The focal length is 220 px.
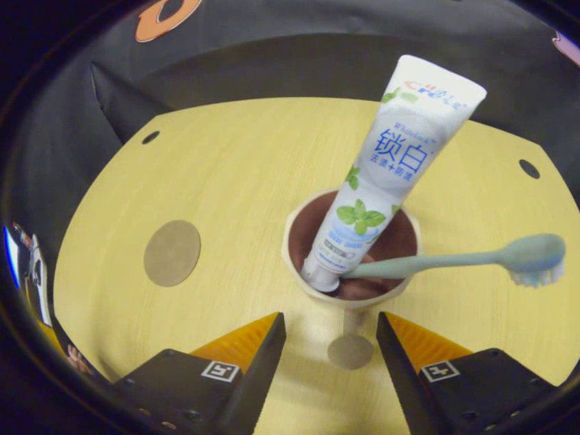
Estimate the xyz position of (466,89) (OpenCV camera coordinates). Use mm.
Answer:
(74, -68, 56)

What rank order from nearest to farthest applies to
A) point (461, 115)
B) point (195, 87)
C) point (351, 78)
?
point (461, 115) < point (351, 78) < point (195, 87)

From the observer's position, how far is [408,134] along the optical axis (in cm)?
7.6

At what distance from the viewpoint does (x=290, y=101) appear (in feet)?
1.283

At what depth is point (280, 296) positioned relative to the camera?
185 millimetres

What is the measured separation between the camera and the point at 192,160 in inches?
12.76

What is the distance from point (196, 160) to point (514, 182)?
0.510 meters

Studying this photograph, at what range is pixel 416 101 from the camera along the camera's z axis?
70 mm

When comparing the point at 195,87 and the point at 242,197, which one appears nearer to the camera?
the point at 242,197

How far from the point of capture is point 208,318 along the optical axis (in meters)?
0.184

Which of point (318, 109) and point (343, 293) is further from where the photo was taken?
point (318, 109)

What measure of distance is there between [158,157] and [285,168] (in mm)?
286

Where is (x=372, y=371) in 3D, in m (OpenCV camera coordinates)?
(0.061, 0.148, 0.131)

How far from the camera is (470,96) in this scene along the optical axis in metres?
0.057

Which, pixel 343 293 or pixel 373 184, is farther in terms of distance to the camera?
pixel 343 293

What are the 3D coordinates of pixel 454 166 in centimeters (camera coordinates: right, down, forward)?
(22.0, -8.2, 23.0)

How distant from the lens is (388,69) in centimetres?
27.1

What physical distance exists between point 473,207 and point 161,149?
545 mm

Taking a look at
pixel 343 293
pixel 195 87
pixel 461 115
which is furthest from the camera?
pixel 195 87

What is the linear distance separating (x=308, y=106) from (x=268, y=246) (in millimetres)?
311

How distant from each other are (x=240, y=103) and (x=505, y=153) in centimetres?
55.9

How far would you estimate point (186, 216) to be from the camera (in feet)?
0.847
